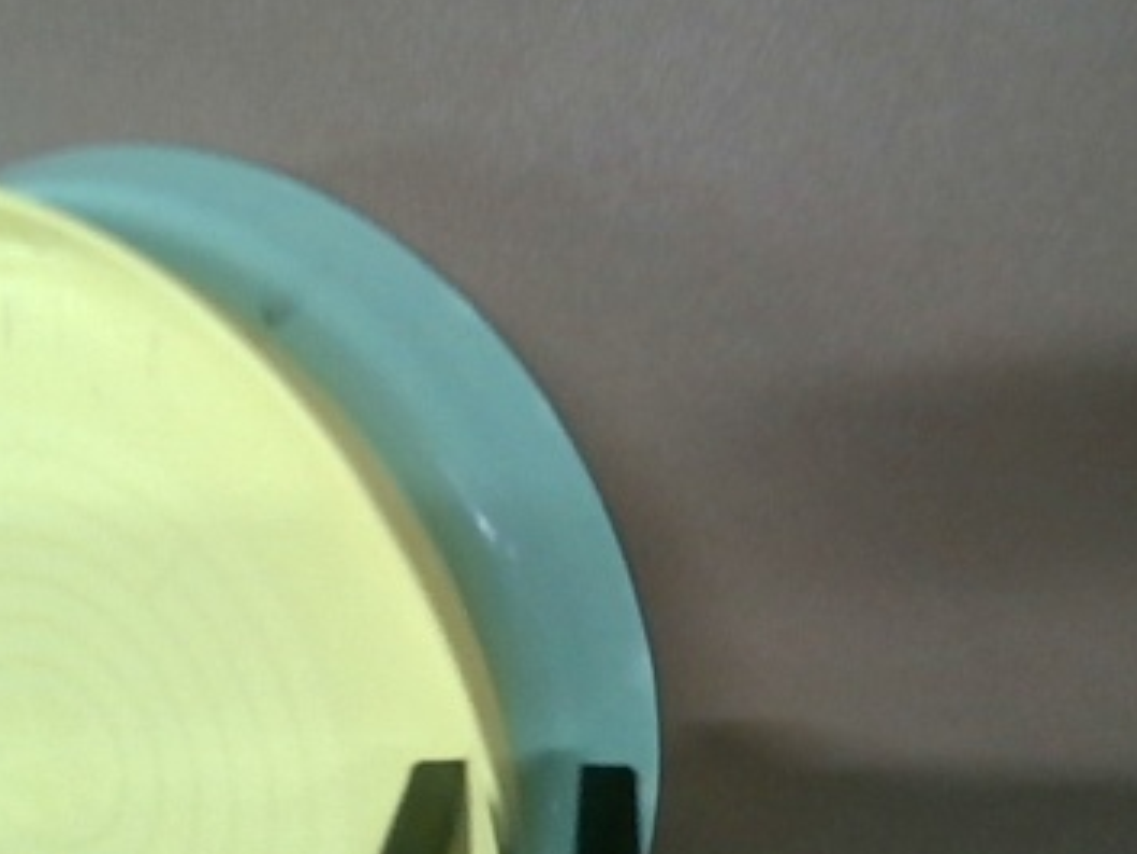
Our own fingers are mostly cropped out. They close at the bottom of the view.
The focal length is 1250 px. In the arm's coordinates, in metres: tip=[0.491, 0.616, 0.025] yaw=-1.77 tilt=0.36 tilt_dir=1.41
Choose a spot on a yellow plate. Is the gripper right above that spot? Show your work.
Yellow plate: pixel (4, 613)
Where the gripper would land: (528, 845)
Gap right in the image ≈ -0.097 m
Gap up in the image ≈ 0.020 m
Image right, in the arm's axes = (cos(yaw), sin(yaw)) = (cos(-1.77), sin(-1.77)) = (-0.198, -0.980)
Image up, in the arm's axes = (-sin(yaw), cos(yaw)) = (0.980, -0.198)
Move = gap right × image right + gap up × image up = -0.097 × (-0.198, -0.980) + 0.020 × (0.980, -0.198) = (0.039, 0.091) m
Goal = tip + move = (0.491, 0.616) + (0.039, 0.091) = (0.530, 0.707) m
Distance to move = √(0.039² + 0.091²) = 0.099 m
Lined up (within 0.02 m)? 0.099 ≥ 0.02, so no
